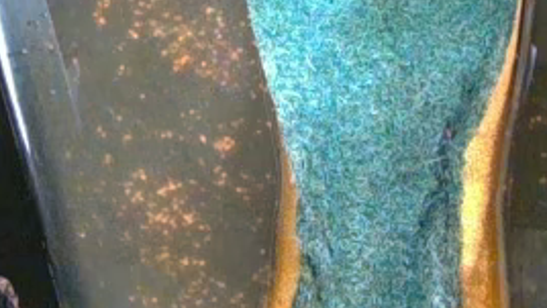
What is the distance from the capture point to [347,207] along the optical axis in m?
0.131

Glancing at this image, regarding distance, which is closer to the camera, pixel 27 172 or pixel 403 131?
pixel 403 131

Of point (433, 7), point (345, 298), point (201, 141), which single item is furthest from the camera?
point (201, 141)

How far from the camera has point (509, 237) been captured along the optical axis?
5.94 inches

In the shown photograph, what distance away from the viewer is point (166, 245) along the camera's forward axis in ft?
0.579

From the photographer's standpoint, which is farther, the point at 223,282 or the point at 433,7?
the point at 223,282

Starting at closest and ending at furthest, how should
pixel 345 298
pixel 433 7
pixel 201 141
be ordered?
pixel 433 7, pixel 345 298, pixel 201 141

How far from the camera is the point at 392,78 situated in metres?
0.121

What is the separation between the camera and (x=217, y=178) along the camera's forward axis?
0.168m

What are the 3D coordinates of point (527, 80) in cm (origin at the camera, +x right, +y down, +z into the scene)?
(5.6, -1.6, 14.0)

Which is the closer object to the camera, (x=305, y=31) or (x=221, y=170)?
(x=305, y=31)

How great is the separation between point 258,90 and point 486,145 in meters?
0.058

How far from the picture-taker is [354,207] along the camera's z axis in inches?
5.13

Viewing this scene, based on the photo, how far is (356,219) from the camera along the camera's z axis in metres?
0.131

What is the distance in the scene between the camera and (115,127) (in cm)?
17.1

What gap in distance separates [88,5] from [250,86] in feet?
0.147

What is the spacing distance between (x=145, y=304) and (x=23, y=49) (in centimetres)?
7.3

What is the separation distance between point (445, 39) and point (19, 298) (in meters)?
0.122

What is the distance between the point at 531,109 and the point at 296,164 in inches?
2.13

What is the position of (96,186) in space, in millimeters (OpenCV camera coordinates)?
(-45, 8, 176)

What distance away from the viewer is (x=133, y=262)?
0.591ft

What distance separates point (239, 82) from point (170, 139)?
24 millimetres

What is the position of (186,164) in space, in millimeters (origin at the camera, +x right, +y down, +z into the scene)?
(-21, 2, 169)
